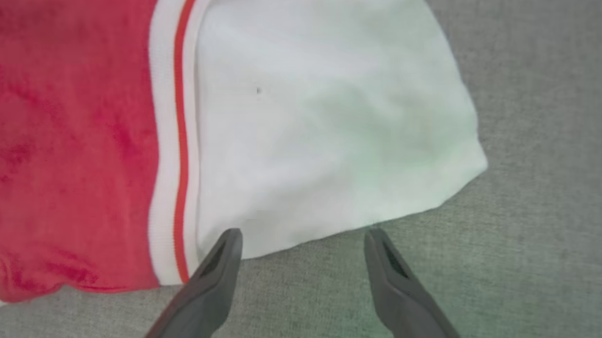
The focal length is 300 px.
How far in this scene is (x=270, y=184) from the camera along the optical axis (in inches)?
4.58

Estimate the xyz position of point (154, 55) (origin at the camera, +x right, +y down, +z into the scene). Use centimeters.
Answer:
(-6.7, -5.2, 13.8)

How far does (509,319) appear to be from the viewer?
13.2 centimetres

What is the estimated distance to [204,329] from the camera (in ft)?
0.234

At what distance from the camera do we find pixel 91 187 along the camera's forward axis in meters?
0.138

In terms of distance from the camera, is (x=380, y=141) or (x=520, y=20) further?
(x=520, y=20)

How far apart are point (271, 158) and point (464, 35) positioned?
0.423 feet

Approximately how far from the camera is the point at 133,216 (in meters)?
0.132

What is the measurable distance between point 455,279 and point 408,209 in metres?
0.040

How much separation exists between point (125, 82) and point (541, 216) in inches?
8.21

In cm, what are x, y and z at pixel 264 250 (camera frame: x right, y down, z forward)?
(-1.7, 3.7, 13.3)

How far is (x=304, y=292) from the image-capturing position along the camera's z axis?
0.446 feet

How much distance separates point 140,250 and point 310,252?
0.076m

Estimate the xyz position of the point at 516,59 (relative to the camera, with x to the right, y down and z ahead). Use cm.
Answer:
(11.5, -5.9, 16.2)

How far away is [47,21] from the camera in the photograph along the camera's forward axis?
144 mm

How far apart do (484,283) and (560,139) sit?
0.277 ft

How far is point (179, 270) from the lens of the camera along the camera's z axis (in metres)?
0.127

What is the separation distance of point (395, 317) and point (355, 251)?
62 millimetres

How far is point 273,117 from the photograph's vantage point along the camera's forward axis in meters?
0.120
